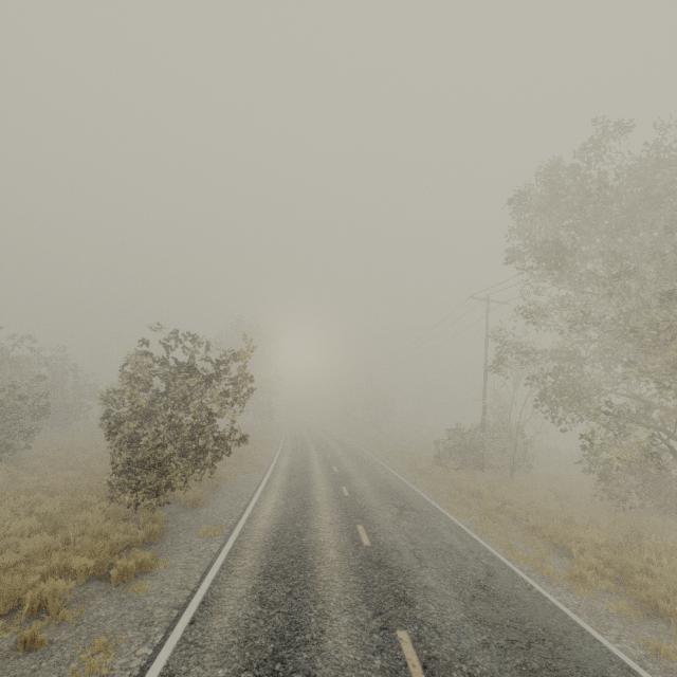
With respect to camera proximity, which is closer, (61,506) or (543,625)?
(543,625)

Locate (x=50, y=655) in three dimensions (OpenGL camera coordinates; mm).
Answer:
(-4268, -4691, -5012)

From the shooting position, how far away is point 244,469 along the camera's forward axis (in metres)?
19.1

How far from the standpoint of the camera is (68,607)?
6.12 metres

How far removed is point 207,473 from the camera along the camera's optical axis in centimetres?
1558

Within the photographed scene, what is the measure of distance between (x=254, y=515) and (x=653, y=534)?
12.9 metres

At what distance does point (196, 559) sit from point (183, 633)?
9.97 ft

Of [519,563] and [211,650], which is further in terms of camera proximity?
[519,563]

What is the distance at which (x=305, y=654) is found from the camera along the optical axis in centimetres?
500

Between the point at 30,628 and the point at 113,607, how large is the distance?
45.5 inches

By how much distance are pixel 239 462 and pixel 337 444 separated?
46.0 ft

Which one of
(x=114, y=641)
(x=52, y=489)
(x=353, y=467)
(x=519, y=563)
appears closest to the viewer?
(x=114, y=641)

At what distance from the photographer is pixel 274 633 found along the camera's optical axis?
214 inches

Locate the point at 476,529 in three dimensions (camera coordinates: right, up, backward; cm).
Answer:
(466, -645, -1144)

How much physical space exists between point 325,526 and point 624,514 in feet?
40.1

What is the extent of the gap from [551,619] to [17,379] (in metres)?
21.5

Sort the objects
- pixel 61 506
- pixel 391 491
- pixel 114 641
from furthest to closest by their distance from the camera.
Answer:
pixel 391 491
pixel 61 506
pixel 114 641

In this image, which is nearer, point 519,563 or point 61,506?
point 519,563

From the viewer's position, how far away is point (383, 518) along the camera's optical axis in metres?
11.3

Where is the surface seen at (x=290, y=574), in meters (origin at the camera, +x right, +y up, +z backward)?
(-1.04, -5.10, -7.30)

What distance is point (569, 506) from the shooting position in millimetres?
15289

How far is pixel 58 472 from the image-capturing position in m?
15.0
